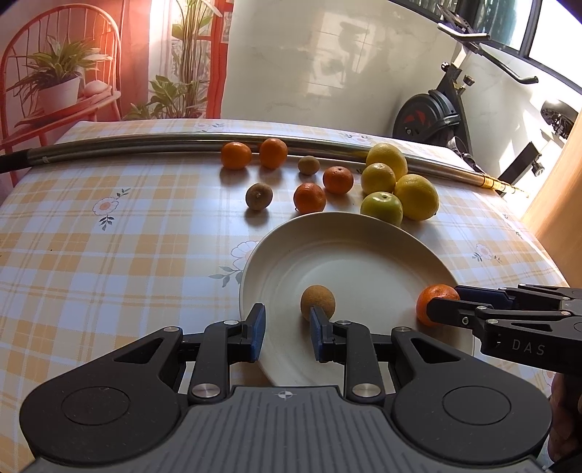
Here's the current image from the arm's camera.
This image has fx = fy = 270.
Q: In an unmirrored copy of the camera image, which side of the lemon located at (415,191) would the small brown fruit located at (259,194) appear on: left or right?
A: left
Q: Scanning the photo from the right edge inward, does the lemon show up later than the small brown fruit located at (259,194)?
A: no
